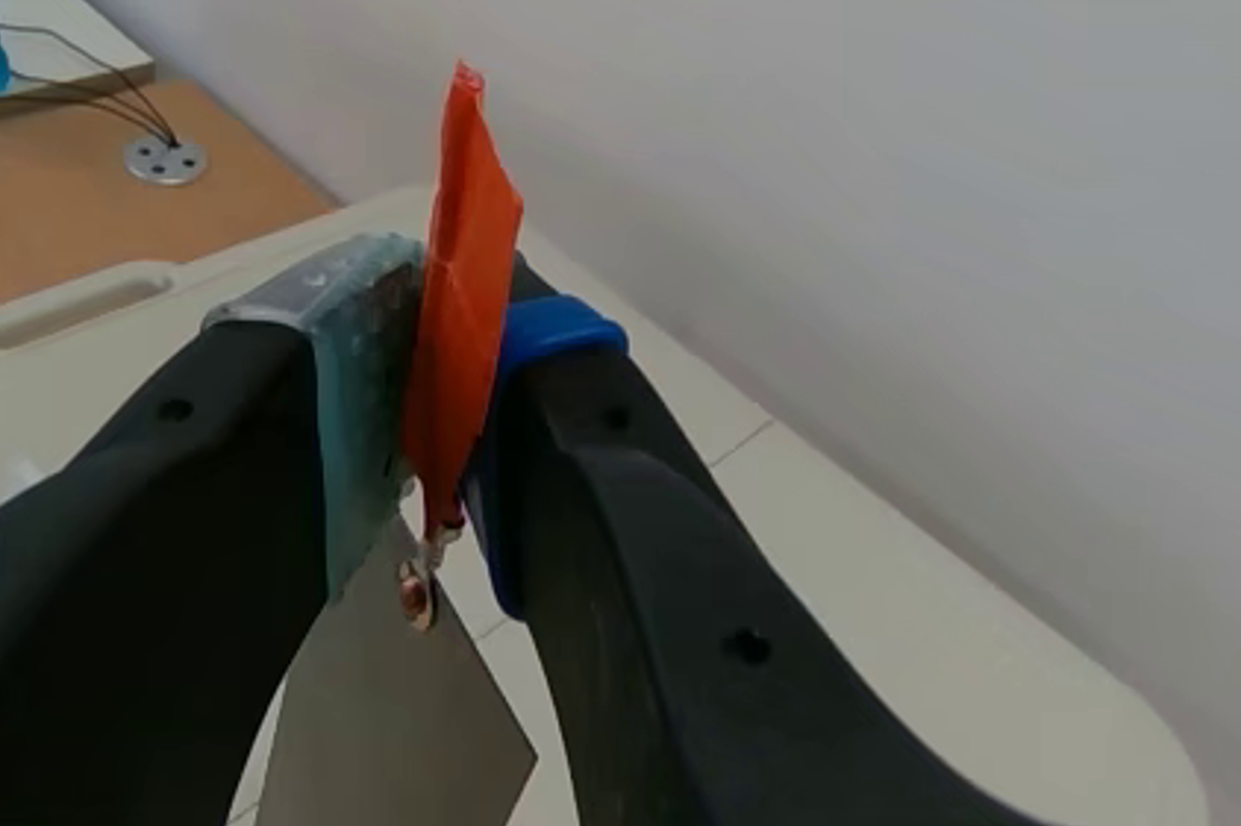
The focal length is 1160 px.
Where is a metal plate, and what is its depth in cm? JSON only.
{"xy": [154, 160], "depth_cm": 108.1}
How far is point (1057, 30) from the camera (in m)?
0.62
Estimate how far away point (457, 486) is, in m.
0.11
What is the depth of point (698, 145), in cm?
81.1
